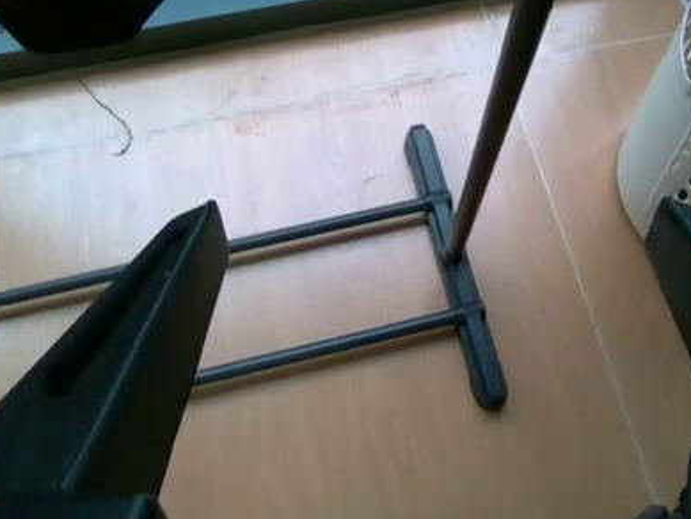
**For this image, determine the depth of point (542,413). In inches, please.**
Close to 28.4 inches.

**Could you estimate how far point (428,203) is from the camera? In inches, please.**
The camera is 31.3 inches from point (428,203).

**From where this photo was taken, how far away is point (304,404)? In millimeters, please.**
Roughly 744 millimeters from the viewpoint.

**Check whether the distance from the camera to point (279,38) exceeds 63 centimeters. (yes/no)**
yes

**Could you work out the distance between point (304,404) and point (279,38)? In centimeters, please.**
It comes to 57.7 centimeters.

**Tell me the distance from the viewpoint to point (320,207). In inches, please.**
32.9 inches, roughly.

